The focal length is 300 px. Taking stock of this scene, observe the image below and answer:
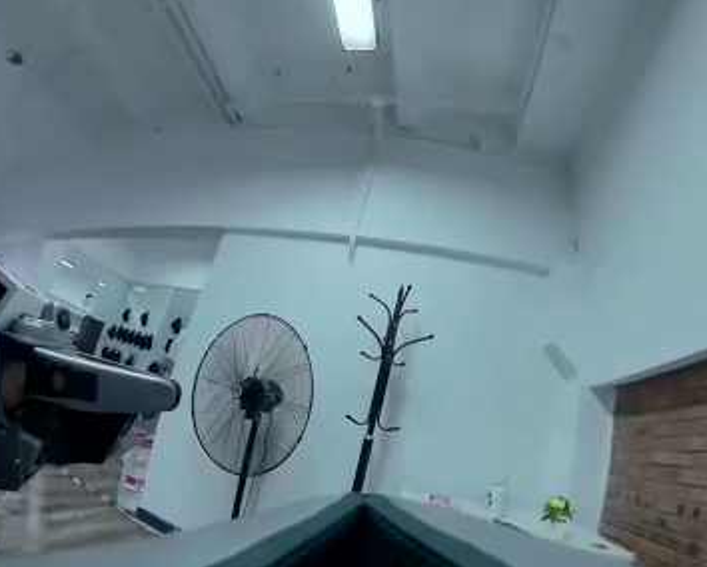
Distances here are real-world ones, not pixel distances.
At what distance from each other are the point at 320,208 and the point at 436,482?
74.45 inches

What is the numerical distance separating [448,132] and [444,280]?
1.260 m

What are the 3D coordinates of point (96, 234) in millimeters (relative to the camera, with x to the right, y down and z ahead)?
(-2842, -668, 2854)

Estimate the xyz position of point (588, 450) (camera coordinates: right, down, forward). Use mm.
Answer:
(1161, 762, 1090)

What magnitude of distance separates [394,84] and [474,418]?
2437 mm

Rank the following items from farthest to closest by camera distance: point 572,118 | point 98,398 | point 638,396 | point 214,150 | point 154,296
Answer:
point 154,296 > point 214,150 > point 572,118 > point 638,396 > point 98,398

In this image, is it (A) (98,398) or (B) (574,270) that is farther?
(B) (574,270)

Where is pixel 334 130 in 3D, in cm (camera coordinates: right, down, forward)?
(-16.3, -132.0, 255.0)

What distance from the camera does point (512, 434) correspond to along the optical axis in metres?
1.338

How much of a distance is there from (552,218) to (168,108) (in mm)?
3848

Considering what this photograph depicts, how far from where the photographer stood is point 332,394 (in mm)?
1603

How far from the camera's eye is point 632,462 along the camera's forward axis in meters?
0.873

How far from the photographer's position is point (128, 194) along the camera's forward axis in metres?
2.799

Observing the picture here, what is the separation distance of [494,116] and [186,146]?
2.889 m

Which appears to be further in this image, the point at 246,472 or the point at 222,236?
the point at 222,236

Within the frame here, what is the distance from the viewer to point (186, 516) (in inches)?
54.28

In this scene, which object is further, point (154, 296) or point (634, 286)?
point (154, 296)

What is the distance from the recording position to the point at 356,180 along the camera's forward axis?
7.314ft

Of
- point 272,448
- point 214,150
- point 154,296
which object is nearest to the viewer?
point 272,448

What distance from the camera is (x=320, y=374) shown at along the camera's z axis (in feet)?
5.478

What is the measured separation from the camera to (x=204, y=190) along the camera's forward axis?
2520 mm

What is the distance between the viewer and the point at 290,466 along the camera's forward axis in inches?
57.10

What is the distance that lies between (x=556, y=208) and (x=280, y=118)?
2.431 m
